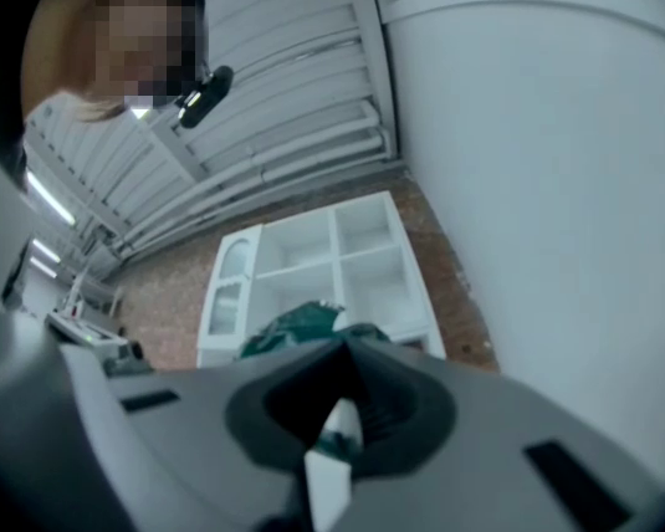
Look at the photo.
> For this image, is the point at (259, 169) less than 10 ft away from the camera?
Yes.
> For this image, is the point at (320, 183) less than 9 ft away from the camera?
Yes.
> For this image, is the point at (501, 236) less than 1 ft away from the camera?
No.
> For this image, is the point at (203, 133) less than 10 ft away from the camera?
Yes.
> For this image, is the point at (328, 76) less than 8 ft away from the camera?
Yes.
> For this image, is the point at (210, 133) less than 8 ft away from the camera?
Yes.
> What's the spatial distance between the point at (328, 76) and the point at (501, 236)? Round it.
5 ft.
